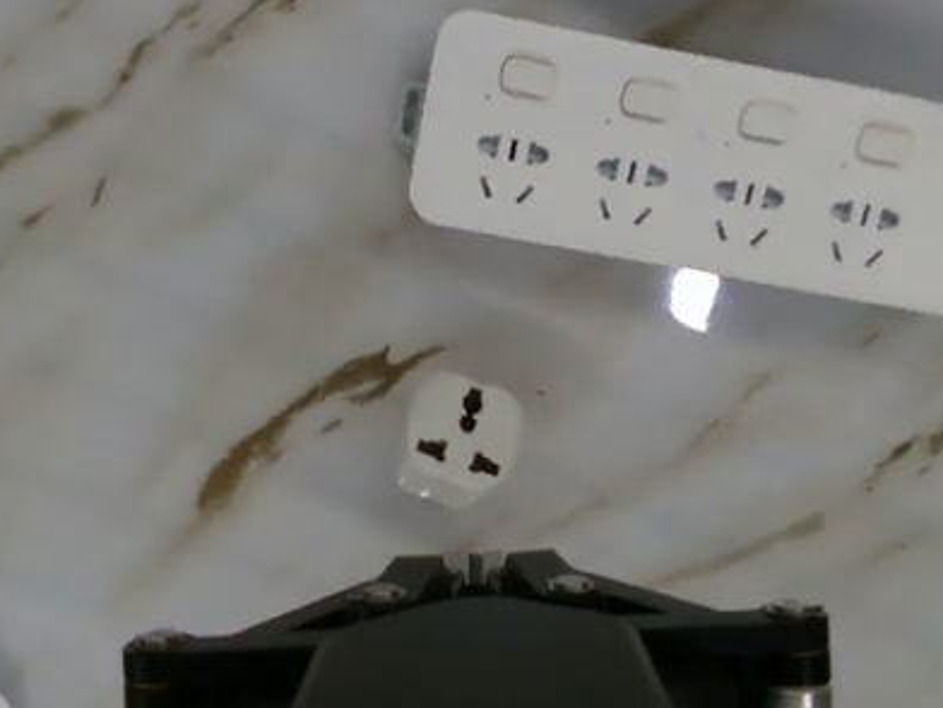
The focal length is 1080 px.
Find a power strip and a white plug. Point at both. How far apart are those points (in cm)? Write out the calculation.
Power strip: at (619, 150), depth ≈ 37.1 cm
White plug: at (465, 415), depth ≈ 38.1 cm
Gap in the image plane ≈ 10.6 cm
Depth gap = 38.1 - 37.1 = 1.0 cm
Distance = √(gap in the image plane² + depth gap²) = √(10.6² + 1.0²) = 10.6 cm
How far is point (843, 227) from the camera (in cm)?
38.1
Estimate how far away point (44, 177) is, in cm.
38.6
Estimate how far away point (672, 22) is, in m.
0.39
